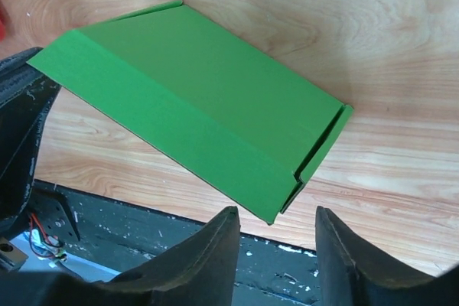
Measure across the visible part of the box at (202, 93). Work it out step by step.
Actual size ≈ 12.2 cm
Edge pixels: (98, 23), (315, 169)
Apparent size = √((315 − 98)² + (169 − 23)²) = 262 px
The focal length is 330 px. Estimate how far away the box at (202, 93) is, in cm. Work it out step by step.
Distance from the camera = focal length × actual size ÷ apparent size = 330 × 12.2 ÷ 262 = 15.4 cm
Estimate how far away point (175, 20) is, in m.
0.184
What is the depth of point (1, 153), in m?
0.144
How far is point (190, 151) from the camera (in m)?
0.136
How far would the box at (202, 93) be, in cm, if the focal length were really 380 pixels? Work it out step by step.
Distance from the camera = focal length × actual size ÷ apparent size = 380 × 12.2 ÷ 262 = 17.7 cm
